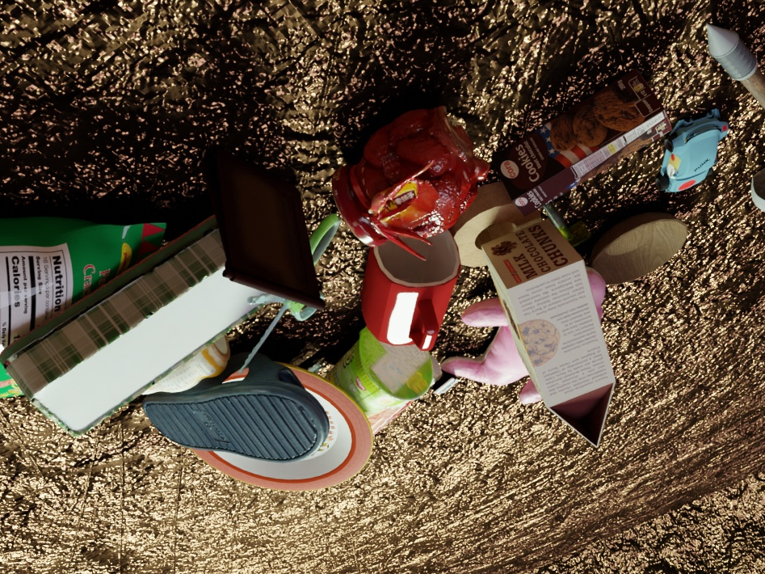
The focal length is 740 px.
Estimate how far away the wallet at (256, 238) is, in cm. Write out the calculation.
Opposite edges: (209, 151), (323, 307)
Physical size ≈ 14.4 cm
Size in the image = √((323 − 209)² + (307 − 151)²) = 193 px
Depth = focal length × physical size / size in the image = 740 × 14.4 / 193 = 55.2 cm
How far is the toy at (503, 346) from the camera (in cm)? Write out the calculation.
Opposite edges: (442, 369), (604, 280)
Physical size ≈ 21.7 cm
Size in the image = √((604 − 442)² + (369 − 280)²) = 185 px
Depth = focal length × physical size / size in the image = 740 × 21.7 / 185 = 86.8 cm
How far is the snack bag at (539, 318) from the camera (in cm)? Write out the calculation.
Opposite edges: (517, 228), (597, 446)
Physical size ≈ 22.5 cm
Size in the image = √((597 − 517)² + (446 − 228)²) = 232 px
Depth = focal length × physical size / size in the image = 740 × 22.5 / 232 = 71.8 cm
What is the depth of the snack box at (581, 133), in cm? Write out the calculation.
Opposite edges: (506, 190), (656, 97)
Physical size ≈ 15.2 cm
Size in the image = √((656 − 506)² + (190 − 97)²) = 176 px
Depth = focal length × physical size / size in the image = 740 × 15.2 / 176 = 63.9 cm
